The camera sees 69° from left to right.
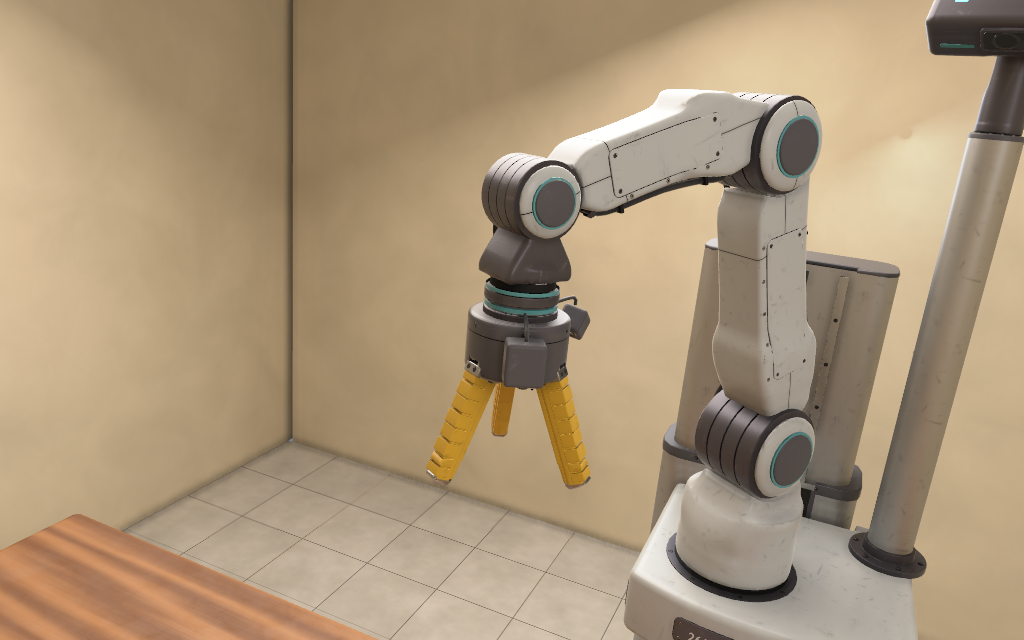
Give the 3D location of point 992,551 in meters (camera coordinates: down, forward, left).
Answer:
(0.660, 2.137, -1.371)

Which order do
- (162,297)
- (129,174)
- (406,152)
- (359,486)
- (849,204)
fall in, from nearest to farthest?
(849,204) → (129,174) → (162,297) → (406,152) → (359,486)

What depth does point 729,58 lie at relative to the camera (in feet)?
6.991

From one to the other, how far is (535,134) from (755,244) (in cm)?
178.0

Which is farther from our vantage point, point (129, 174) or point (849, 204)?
point (129, 174)

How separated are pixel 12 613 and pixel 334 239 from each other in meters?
2.032

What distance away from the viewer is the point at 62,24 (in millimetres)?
1973

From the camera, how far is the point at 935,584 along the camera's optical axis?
2223 millimetres

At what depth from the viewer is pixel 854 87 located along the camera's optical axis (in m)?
2.018

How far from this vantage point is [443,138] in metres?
2.564

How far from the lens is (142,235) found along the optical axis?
2.325 meters

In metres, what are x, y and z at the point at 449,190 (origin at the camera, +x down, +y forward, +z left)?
(-0.449, 2.600, 0.217)

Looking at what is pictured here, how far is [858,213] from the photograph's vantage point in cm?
208.3

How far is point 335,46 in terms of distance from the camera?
2.659 m

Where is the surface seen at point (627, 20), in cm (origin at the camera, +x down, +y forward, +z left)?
(-88.9, 222.3, -34.3)

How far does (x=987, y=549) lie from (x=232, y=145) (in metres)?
2.681

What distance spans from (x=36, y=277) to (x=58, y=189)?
0.248 meters

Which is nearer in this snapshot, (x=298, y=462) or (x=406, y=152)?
(x=406, y=152)

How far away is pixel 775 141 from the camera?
0.677 m

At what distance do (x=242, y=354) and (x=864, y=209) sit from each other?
217.9 centimetres

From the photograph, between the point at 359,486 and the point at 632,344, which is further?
the point at 359,486

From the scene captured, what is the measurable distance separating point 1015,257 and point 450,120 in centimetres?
170.8

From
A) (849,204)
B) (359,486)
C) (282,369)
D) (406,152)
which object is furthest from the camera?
(282,369)
